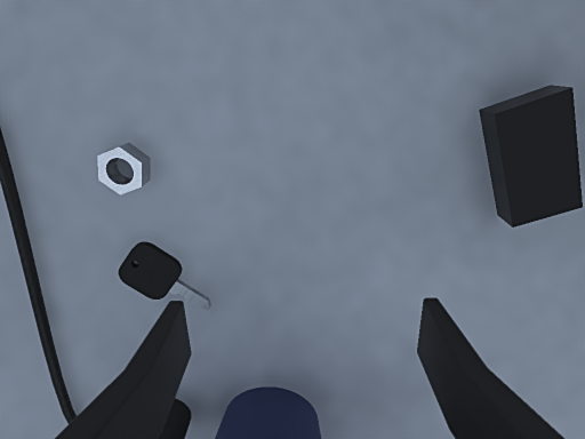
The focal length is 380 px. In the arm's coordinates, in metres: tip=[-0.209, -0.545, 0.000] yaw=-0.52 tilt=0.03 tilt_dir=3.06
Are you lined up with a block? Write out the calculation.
Block: pixel (534, 154)
Where the gripper would land: (304, 222)
Offset right in the image ≈ 0.093 m
Offset up in the image ≈ 0.035 m
Image right, in the arm's axes = (cos(yaw), sin(yaw)) = (cos(-0.52), sin(-0.52)) = (0.868, -0.497)
Image up, in the arm's axes = (-sin(yaw), cos(yaw)) = (0.497, 0.868)
Move = offset right × image right + offset up × image up = 0.093 × (0.868, -0.497) + 0.035 × (0.497, 0.868) = (0.098, -0.016) m
Goal = tip + move = (-0.209, -0.545) + (0.098, -0.016) = (-0.111, -0.561) m
Length of the move = √(0.098² + (-0.016)²) = 0.099 m
Lined up (within 0.02 m)? 0.099 ≥ 0.02, so no
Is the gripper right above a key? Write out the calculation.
Key: pixel (158, 274)
Where the gripper would land: (304, 222)
Offset right in the image ≈ -0.076 m
Offset up in the image ≈ -0.028 m
Image right, in the arm's axes = (cos(yaw), sin(yaw)) = (cos(-0.52), sin(-0.52)) = (0.868, -0.497)
Image up, in the arm's axes = (-sin(yaw), cos(yaw)) = (0.497, 0.868)
Move = offset right × image right + offset up × image up = -0.076 × (0.868, -0.497) + (-0.028) × (0.497, 0.868) = (-0.080, 0.013) m
Goal = tip + move = (-0.209, -0.545) + (-0.080, 0.013) = (-0.289, -0.532) m
Length of the move = √((-0.080)² + 0.013²) = 0.081 m
Lined up (within 0.02 m)? 0.081 ≥ 0.02, so no
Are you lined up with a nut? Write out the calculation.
Nut: pixel (113, 173)
Where the gripper would land: (304, 222)
Offset right in the image ≈ -0.088 m
Offset up in the image ≈ 0.027 m
Image right, in the arm's axes = (cos(yaw), sin(yaw)) = (cos(-0.52), sin(-0.52)) = (0.868, -0.497)
Image up, in the arm's axes = (-sin(yaw), cos(yaw)) = (0.497, 0.868)
Move = offset right × image right + offset up × image up = -0.088 × (0.868, -0.497) + 0.027 × (0.497, 0.868) = (-0.063, 0.067) m
Goal = tip + move = (-0.209, -0.545) + (-0.063, 0.067) = (-0.272, -0.478) m
Length of the move = √((-0.063)² + 0.067²) = 0.092 m
Lined up (within 0.02 m)? 0.092 ≥ 0.02, so no
